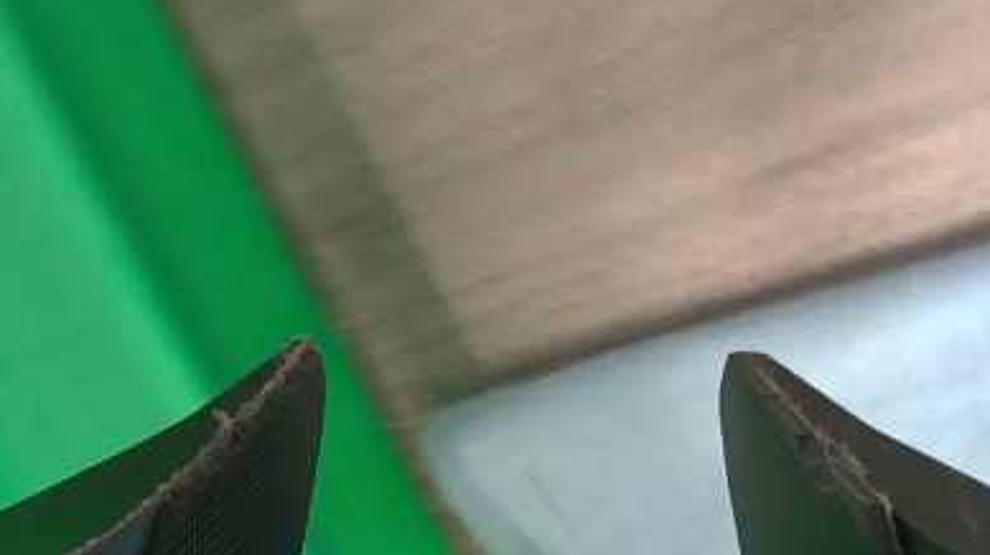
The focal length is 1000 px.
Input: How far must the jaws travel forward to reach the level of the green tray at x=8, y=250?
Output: 9.1 centimetres.
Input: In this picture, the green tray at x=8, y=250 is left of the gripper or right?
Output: Left.
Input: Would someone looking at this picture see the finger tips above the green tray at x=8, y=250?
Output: No.
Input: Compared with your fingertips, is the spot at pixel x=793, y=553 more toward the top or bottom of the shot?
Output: Bottom.
